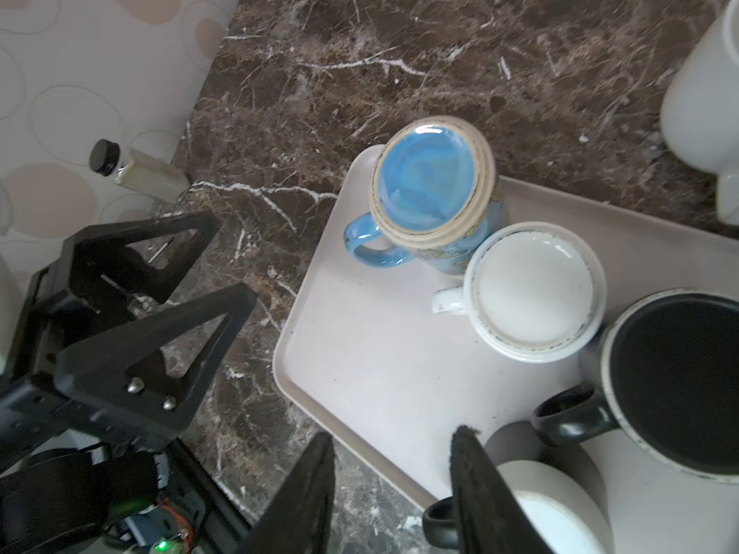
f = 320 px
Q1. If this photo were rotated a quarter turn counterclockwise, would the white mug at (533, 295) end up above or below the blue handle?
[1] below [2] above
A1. 2

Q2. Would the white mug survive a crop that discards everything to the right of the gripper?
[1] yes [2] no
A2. 2

